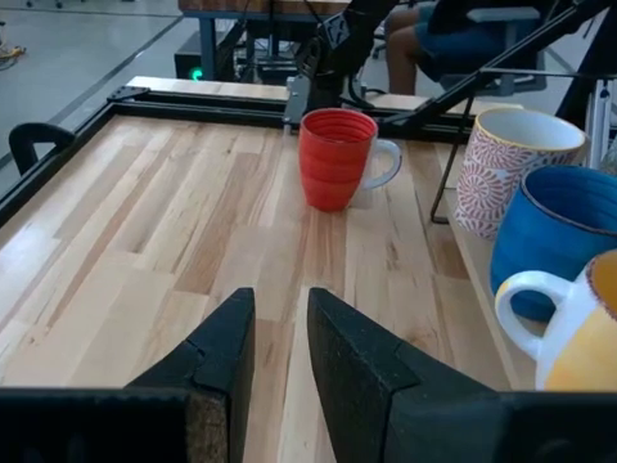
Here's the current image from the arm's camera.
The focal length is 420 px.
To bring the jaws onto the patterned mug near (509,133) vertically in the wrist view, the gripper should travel 1.3 cm up.
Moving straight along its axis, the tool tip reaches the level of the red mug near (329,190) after 38.0 cm.
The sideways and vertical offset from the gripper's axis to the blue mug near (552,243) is 20.3 cm right and 4.9 cm down.
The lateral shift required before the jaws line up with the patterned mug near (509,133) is 23.2 cm right.
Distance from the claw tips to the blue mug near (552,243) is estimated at 27.3 cm.
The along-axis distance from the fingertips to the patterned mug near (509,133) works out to 29.8 cm.
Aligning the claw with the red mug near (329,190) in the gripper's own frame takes 8.4 cm right and 6.3 cm down.
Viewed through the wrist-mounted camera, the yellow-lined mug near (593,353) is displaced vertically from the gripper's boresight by 8.1 cm down.
